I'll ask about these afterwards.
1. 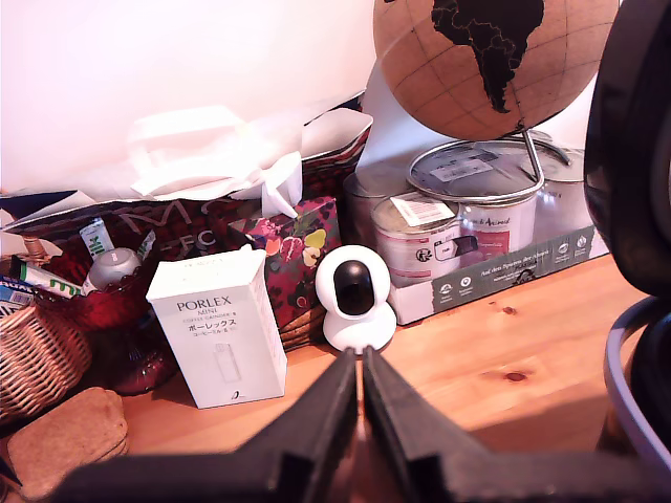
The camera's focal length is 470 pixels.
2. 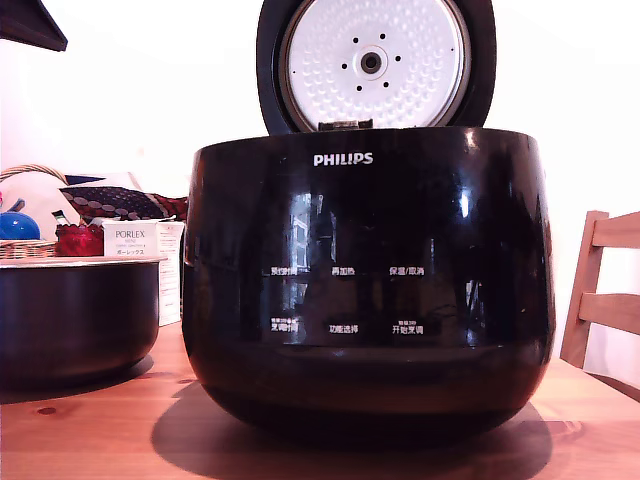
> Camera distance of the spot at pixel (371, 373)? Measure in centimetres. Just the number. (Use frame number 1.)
11
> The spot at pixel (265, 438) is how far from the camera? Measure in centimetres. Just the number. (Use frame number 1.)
8
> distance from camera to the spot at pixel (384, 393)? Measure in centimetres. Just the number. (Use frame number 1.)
10
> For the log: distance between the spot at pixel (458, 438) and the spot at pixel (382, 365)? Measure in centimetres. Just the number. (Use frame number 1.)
3
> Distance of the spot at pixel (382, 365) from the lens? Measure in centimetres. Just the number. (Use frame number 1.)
12
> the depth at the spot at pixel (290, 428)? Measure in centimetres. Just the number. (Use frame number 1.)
9
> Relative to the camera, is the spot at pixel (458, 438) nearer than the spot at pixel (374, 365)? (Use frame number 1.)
Yes.
